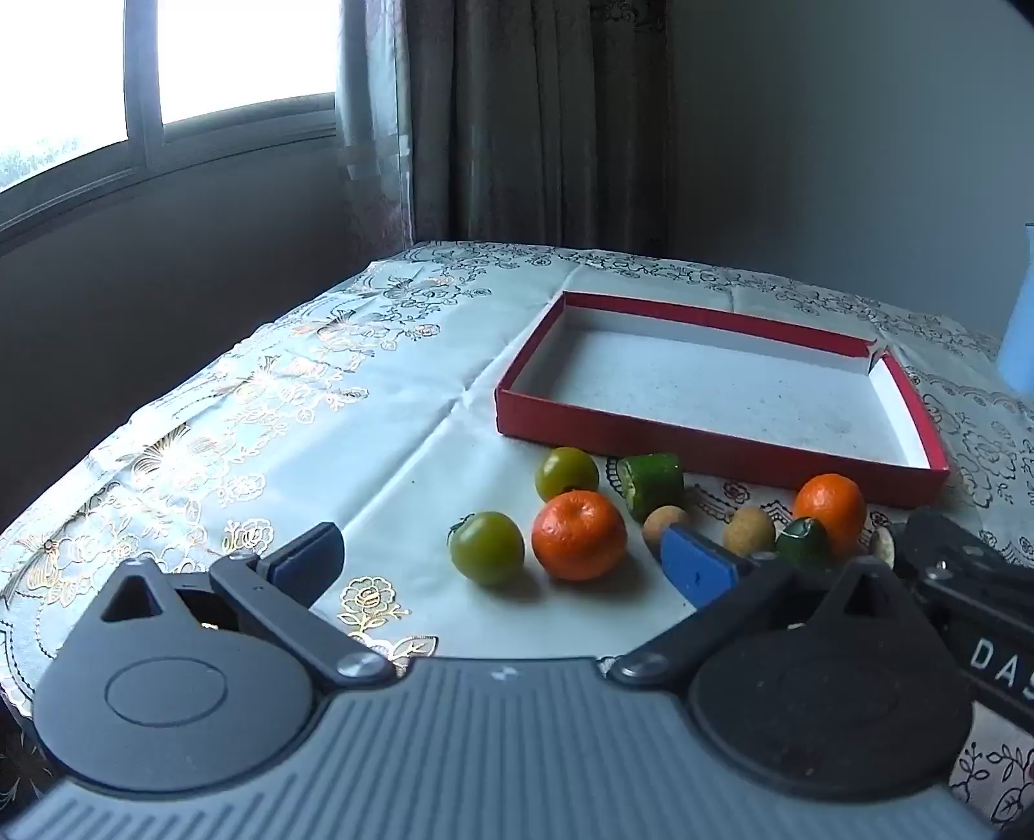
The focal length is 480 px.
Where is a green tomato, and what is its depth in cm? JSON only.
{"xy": [486, 543], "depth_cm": 20.9}
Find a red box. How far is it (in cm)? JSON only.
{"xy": [759, 400], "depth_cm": 33.9}
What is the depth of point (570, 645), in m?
0.187
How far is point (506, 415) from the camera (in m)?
0.303
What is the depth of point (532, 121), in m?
0.821
